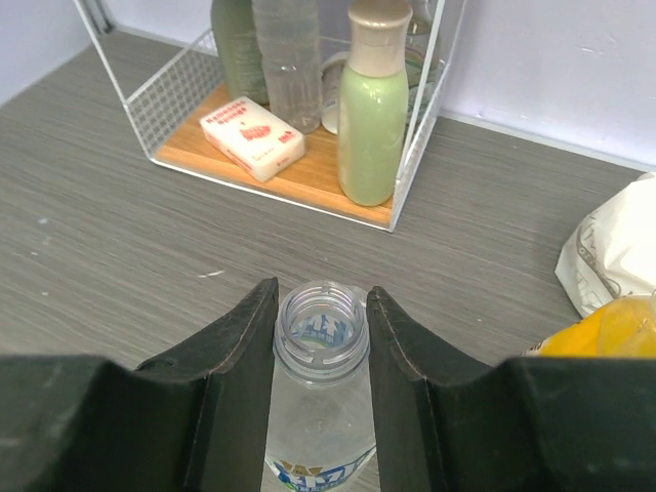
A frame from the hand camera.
[request] What's the camera depth reading for the blue-label bottle near (318, 415) (cm)?
[reply] 15.4 cm
[request] So how far away from us is pixel (50, 179) in this picture (cm)?
[reply] 46.7 cm
[request] What's the depth to pixel (353, 95) (cm)?
[reply] 33.1 cm
